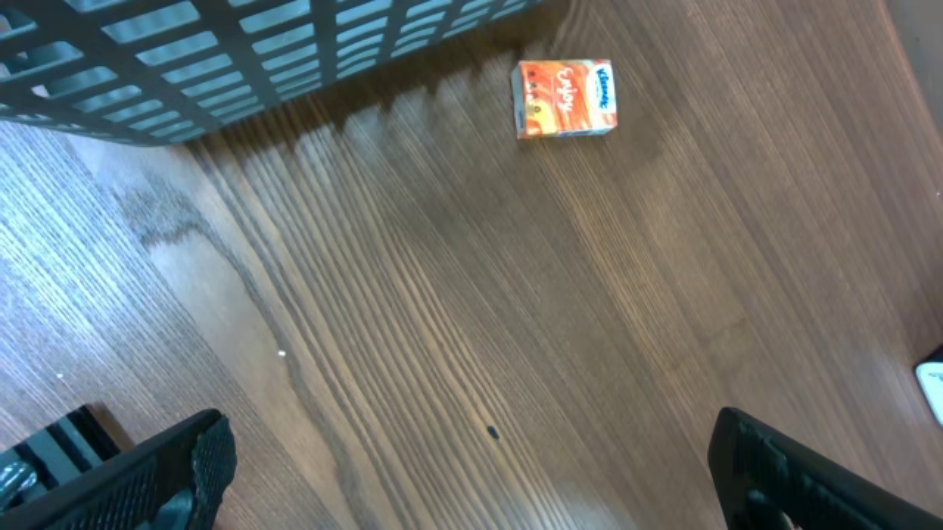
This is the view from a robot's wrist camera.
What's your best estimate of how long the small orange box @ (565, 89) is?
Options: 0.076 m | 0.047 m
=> 0.076 m
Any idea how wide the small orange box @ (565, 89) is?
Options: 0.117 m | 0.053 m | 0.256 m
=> 0.053 m
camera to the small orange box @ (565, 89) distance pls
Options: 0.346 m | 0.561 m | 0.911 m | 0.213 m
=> 0.346 m
